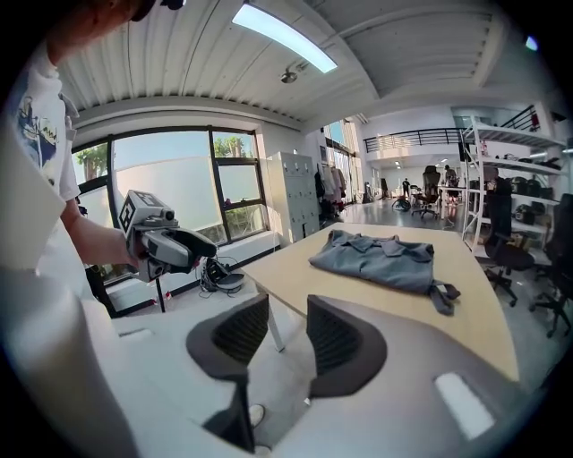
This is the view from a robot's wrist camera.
What's the range from the camera to the point at 183,130? -> It's 1.62 m away.
What's the range from the camera to the point at 307,157? -> It's 2.61 m away.
What's the range from the camera to the shirt at 380,258? -> It's 0.50 m away.
What's the range from the camera to the point at 209,219? -> It's 2.19 m away.
What's the range from the camera to the point at 215,145? -> It's 2.05 m away.
What's the range from the camera to the point at 185,184? -> It's 1.85 m away.
